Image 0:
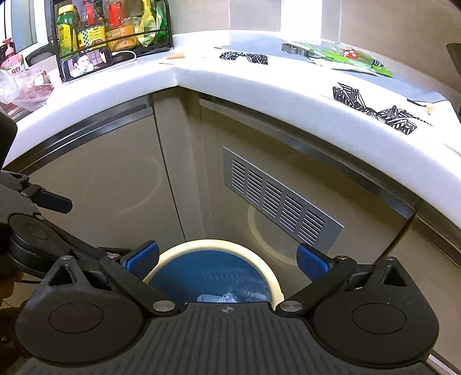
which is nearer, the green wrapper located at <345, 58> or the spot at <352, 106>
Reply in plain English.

the spot at <352, 106>

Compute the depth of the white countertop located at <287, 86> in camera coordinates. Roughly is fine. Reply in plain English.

Approximately 19 centimetres.

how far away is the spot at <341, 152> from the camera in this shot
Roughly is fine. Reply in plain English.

20 centimetres from the camera.

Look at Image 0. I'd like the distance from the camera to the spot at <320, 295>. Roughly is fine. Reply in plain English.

Depth: 6 centimetres.

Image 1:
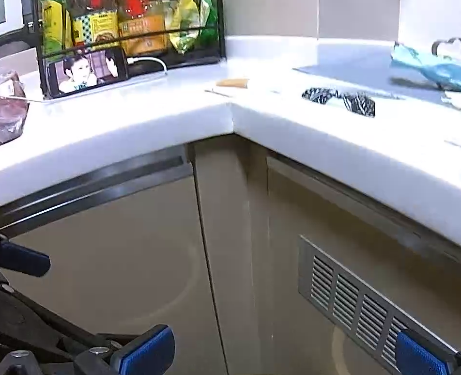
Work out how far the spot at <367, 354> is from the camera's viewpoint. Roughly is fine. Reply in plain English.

The depth is 33 centimetres.

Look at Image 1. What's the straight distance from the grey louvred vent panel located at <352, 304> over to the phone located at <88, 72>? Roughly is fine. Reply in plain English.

Just about 64 centimetres.

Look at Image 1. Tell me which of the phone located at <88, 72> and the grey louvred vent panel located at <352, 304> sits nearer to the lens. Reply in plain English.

That would be the grey louvred vent panel.

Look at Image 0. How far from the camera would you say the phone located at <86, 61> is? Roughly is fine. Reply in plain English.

It's about 46 centimetres away.

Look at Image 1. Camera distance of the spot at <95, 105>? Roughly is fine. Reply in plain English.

It's about 50 centimetres away.

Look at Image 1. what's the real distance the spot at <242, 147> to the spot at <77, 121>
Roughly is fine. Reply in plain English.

Roughly 21 centimetres.

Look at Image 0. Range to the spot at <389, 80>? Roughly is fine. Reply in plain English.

Roughly 32 centimetres from the viewpoint.

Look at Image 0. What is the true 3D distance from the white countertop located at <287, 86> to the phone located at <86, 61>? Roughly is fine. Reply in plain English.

Just about 65 centimetres.

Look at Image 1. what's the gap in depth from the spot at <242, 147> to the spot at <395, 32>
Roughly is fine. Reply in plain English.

21 centimetres more distance.

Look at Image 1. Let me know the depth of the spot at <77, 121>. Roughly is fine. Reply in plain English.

Depth: 42 centimetres.

